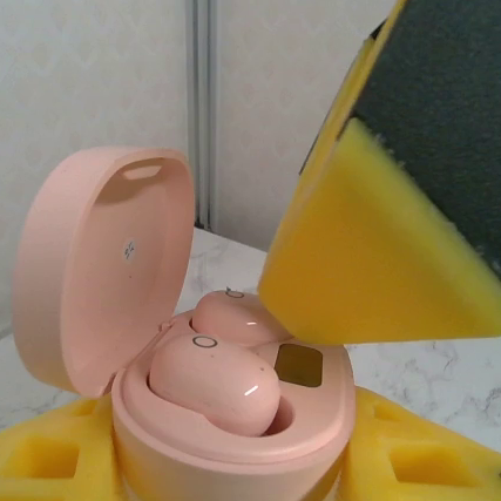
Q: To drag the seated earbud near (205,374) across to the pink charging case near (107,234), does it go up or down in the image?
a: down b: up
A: b
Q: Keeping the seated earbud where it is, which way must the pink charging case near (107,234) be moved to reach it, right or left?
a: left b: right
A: b
